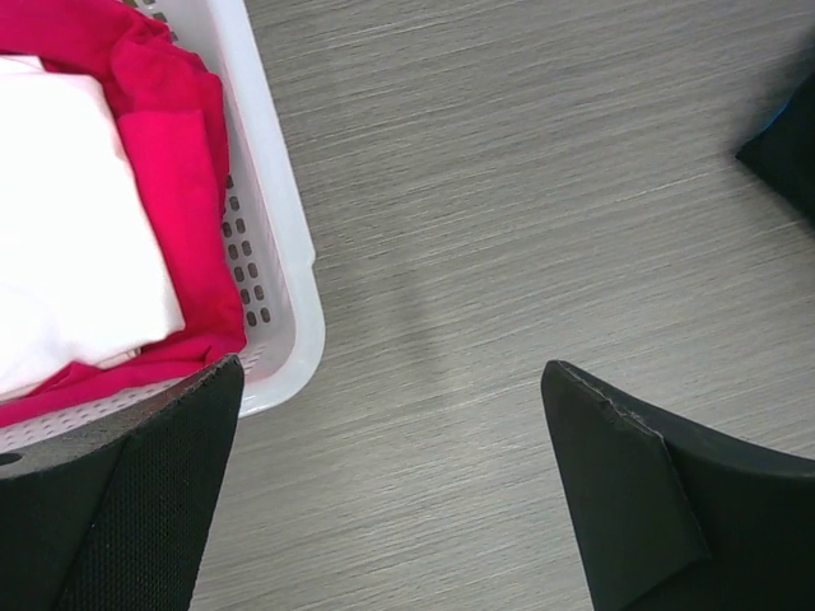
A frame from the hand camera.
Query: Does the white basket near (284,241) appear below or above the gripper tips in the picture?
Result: Above
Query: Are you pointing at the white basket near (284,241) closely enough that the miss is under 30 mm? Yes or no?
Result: No
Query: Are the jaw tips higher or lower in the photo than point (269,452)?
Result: Higher
